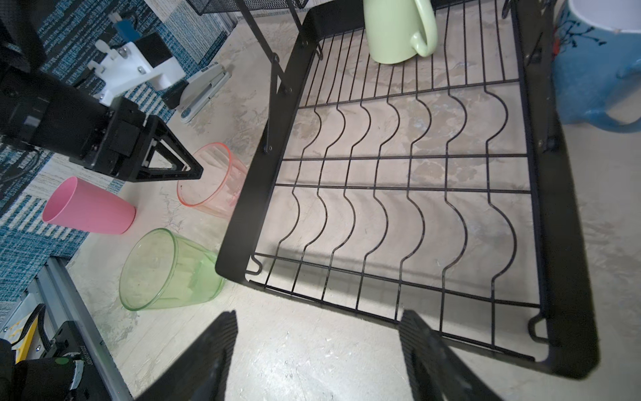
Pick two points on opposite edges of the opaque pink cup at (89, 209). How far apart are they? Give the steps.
Real size ≈ 8.0 cm
Edges: (85, 231), (95, 185)
Size in the image = √((95 − 85)² + (231 − 185)²) = 47 px
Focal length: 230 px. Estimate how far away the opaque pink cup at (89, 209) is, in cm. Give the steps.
Distance = focal length × real size ÷ size in the image = 230 × 8.0 ÷ 47 = 39.1 cm
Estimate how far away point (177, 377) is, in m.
0.062
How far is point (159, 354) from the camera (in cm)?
31.4
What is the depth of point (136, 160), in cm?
22.0
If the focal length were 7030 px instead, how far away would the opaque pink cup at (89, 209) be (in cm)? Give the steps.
Distance = focal length × real size ÷ size in the image = 7030 × 8.0 ÷ 47 = 1196.6 cm
